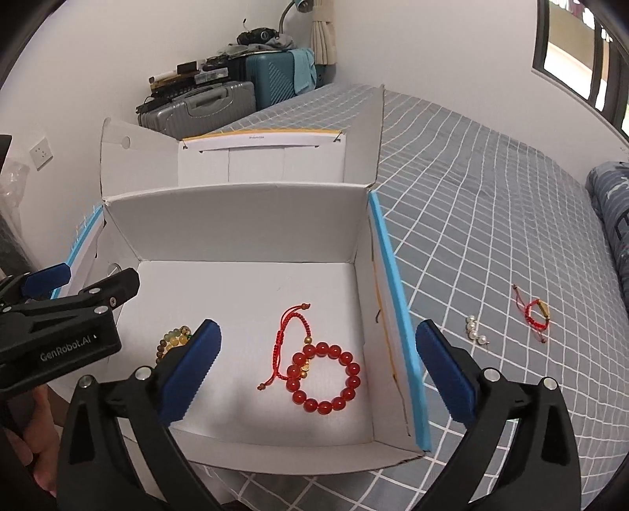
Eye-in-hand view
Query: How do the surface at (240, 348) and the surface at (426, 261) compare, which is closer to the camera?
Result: surface at (240, 348)
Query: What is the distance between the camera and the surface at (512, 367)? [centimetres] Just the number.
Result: 22
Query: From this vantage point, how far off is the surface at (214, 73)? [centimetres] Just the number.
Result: 68
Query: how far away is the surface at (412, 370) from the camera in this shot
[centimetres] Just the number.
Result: 13
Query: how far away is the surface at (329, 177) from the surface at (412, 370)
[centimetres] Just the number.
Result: 39
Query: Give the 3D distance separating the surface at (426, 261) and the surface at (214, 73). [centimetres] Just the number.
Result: 99
